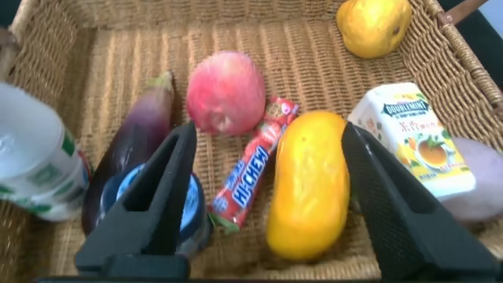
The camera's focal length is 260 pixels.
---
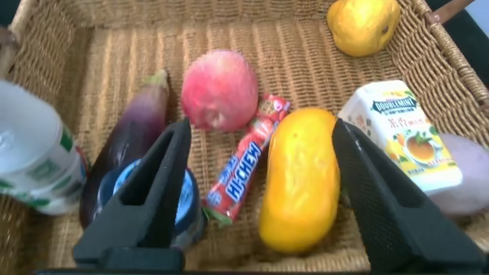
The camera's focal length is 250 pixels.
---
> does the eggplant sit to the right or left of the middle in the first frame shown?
Left.
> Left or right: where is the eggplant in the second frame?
Left.
